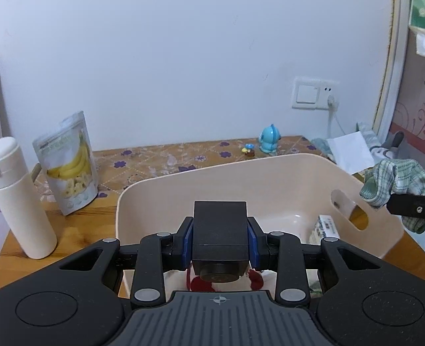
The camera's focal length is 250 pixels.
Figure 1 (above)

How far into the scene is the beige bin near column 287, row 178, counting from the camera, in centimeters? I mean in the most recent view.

36.9

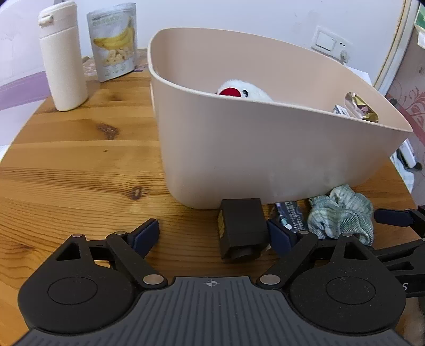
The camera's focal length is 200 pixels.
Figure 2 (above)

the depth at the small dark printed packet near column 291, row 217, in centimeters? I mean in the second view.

15.8

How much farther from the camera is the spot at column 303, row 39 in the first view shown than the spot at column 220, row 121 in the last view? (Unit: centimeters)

46.9

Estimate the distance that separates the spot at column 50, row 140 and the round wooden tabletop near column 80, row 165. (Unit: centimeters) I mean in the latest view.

8.5

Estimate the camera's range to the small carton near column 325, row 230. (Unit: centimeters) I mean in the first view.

29.1

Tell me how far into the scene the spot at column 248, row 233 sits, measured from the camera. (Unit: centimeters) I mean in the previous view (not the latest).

12.6

